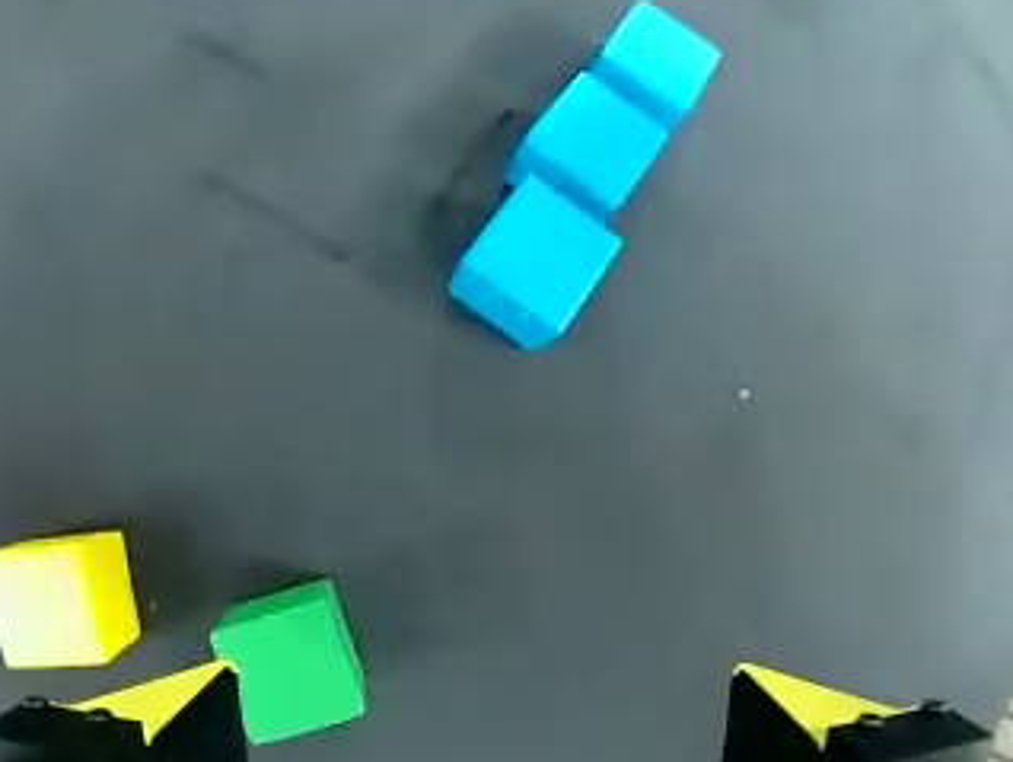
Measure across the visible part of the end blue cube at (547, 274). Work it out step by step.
Physical size ≈ 3.0 cm
Endpoints: (486, 229), (586, 304)
Size in pixels = √((586 - 486)² + (304 - 229)²) = 125 px
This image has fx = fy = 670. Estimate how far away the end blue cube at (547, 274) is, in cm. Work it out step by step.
Distance = focal length × physical size / size in pixels = 670 × 3.0 / 125 = 16.1 cm
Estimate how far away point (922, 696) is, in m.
0.211
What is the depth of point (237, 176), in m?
0.174
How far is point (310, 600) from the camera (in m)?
0.146
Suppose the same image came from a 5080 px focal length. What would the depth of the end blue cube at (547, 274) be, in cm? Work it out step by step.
Distance = focal length × physical size / size in pixels = 5080 × 3.0 / 125 = 121.9 cm
